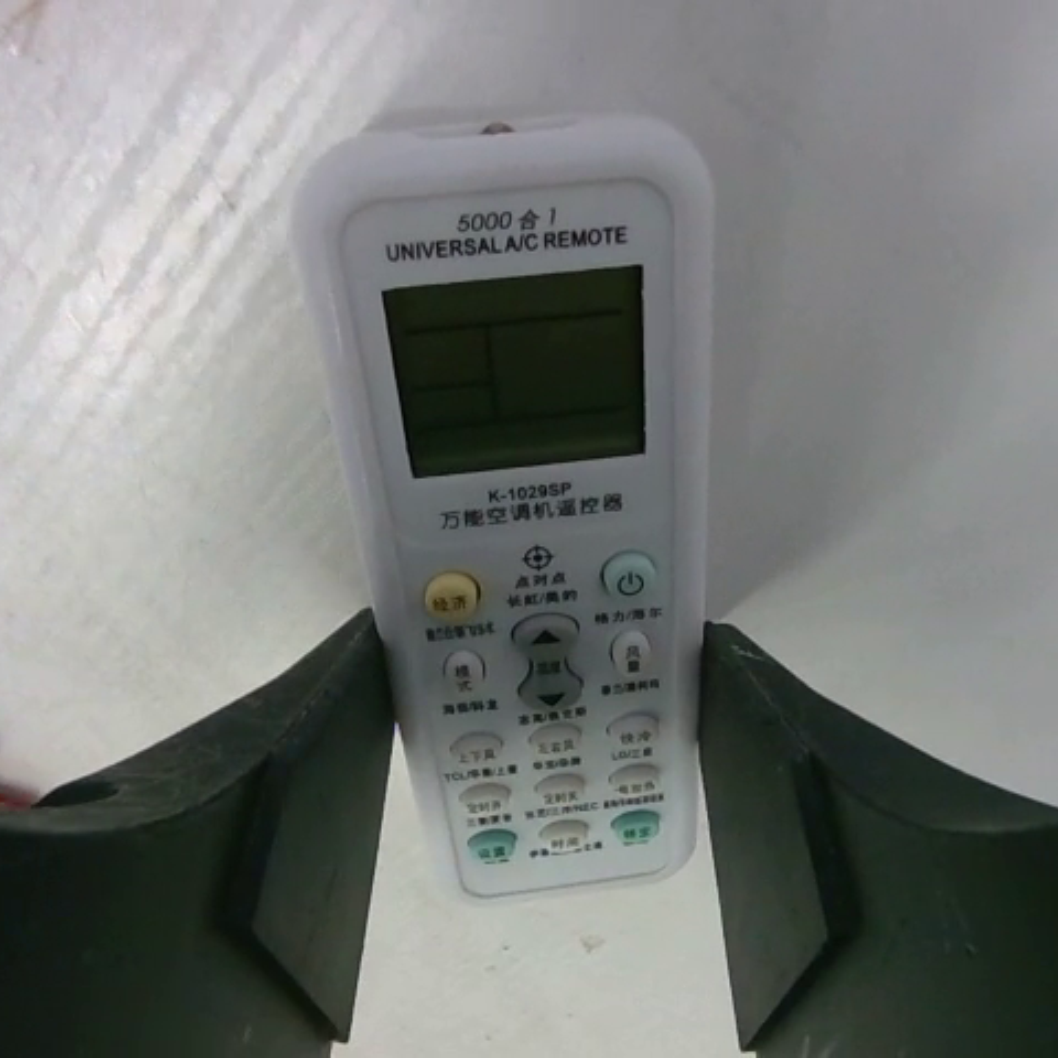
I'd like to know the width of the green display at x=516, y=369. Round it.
My estimate is 3 cm.
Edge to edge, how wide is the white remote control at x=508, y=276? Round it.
5 cm wide.
